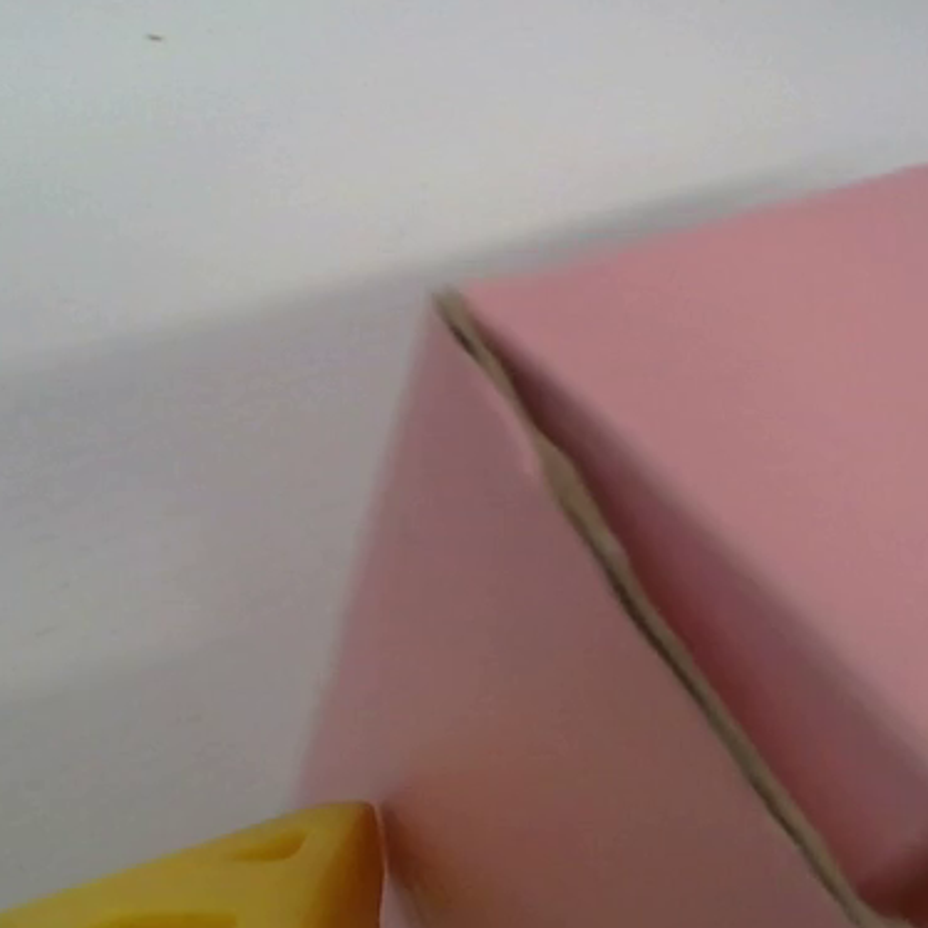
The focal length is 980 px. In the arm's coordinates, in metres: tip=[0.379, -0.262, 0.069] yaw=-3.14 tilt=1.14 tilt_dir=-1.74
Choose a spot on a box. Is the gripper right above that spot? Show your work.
Box: pixel (887, 393)
Going straight down, the gripper lands at: (550, 852)
Offset right in the image ≈ 0.006 m
Offset up in the image ≈ 0.018 m
Image right, in the arm's axes = (cos(yaw), sin(yaw)) = (cos(-3.14), sin(-3.14)) = (-1.000, -0.002)
Image up, in the arm's axes = (-sin(yaw), cos(yaw)) = (0.002, -1.000)
Move = offset right × image right + offset up × image up = 0.006 × (-1.000, -0.002) + 0.018 × (0.002, -1.000) = (-0.006, -0.018) m
Goal = tip + move = (0.379, -0.262) + (-0.006, -0.018) = (0.373, -0.280) m
Distance to move = √((-0.006)² + (-0.018)²) = 0.019 m
Lined up (within 0.02 m)? 0.019 < 0.02, so yes
